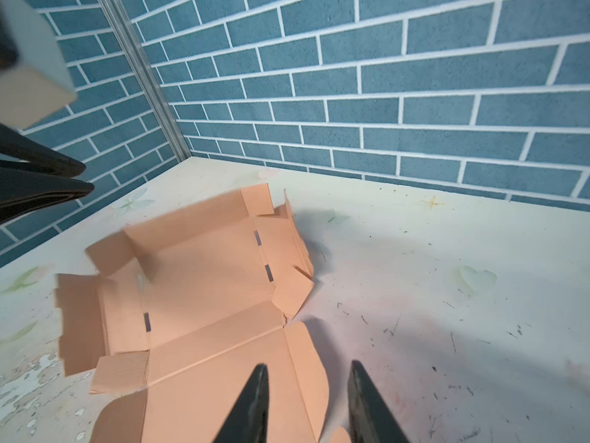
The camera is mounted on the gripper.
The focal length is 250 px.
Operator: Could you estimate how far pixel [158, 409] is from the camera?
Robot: around 22.6 cm
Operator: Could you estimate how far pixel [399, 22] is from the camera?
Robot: around 31.3 cm
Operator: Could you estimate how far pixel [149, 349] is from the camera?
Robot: around 27.7 cm
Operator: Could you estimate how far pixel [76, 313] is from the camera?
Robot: around 24.9 cm
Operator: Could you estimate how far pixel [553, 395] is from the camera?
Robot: around 17.2 cm
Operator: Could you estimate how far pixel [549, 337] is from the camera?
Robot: around 20.1 cm
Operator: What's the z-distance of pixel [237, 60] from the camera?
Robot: around 49.0 cm
